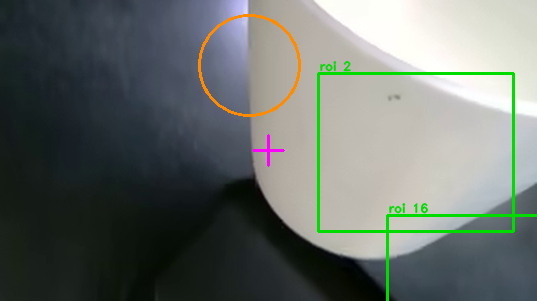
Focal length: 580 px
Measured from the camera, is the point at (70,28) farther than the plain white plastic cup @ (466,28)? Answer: Yes.
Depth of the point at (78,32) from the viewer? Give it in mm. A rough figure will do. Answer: 275 mm.
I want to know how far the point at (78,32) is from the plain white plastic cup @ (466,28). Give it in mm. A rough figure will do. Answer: 200 mm.
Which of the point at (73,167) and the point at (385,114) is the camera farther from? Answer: The point at (73,167).
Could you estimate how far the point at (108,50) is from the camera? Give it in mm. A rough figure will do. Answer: 276 mm.
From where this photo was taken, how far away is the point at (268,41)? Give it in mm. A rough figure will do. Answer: 95 mm.
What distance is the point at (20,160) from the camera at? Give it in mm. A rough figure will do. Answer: 267 mm.
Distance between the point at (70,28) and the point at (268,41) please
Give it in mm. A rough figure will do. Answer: 207 mm.
